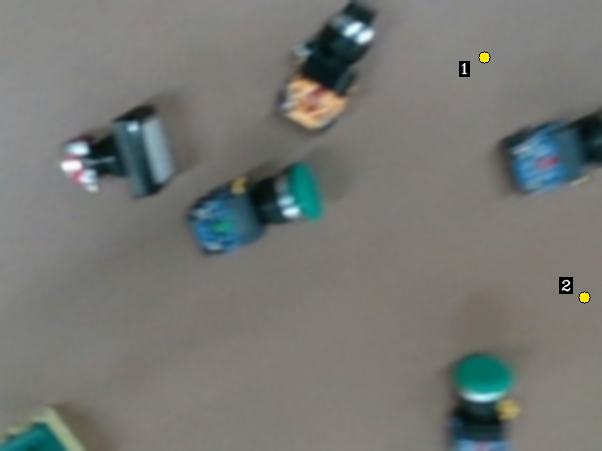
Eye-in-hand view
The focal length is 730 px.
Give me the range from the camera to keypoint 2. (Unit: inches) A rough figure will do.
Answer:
Around 20 inches.
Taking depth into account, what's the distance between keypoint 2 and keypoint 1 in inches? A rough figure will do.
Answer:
Around 7 inches.
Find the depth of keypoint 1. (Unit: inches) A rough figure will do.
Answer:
Around 17 inches.
